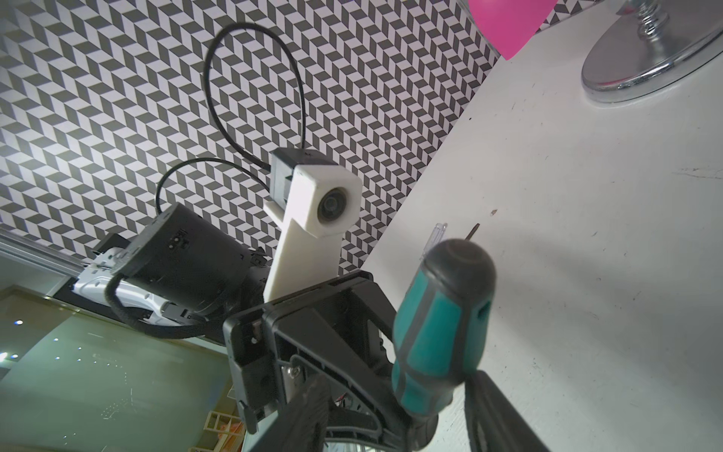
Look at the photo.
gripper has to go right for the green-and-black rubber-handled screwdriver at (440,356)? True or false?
true
